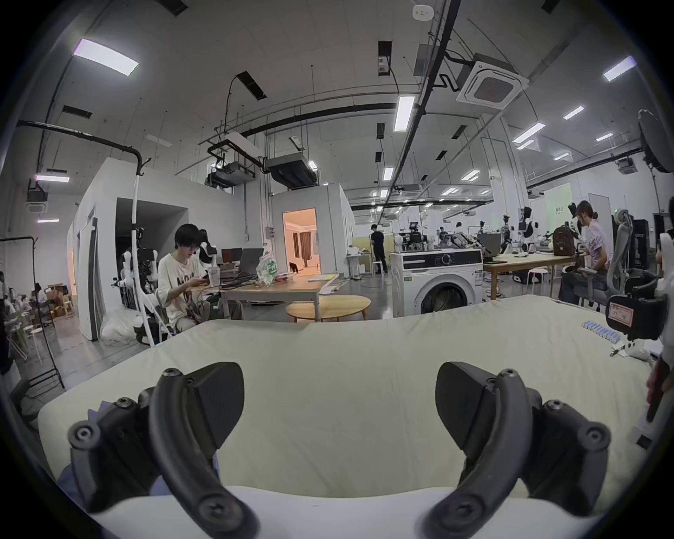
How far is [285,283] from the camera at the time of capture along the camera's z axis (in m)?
1.19

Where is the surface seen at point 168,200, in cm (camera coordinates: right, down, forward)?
(-370.3, -153.4, 319.1)

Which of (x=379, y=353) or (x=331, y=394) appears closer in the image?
(x=331, y=394)

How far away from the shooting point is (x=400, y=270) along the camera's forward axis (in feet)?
4.16

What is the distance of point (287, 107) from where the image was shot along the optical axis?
11.763ft

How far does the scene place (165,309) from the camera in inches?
49.35

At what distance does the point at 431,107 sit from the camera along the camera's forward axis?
14.054 ft

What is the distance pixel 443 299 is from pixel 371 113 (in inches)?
247.46

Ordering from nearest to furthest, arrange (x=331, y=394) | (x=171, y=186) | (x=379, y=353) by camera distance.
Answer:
(x=331, y=394) < (x=379, y=353) < (x=171, y=186)

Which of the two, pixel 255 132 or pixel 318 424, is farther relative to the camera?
pixel 255 132

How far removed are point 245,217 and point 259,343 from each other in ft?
19.38

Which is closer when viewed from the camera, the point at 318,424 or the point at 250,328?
the point at 318,424

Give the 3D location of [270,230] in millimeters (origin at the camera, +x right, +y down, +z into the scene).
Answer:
(-2158, -1273, 6119)

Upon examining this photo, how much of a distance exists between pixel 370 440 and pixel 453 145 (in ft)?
31.72

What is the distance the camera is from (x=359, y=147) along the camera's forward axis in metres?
6.83

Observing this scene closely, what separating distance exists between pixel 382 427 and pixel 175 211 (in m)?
5.52

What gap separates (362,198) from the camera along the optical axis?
7.95m

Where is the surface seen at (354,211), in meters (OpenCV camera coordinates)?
(0.679, -2.392, 7.871)

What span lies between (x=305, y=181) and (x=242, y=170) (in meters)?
1.95

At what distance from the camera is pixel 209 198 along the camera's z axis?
14.641ft

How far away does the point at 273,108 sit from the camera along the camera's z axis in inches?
147.87

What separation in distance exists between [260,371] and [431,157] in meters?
9.47

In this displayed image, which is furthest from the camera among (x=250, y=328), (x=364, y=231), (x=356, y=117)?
(x=364, y=231)
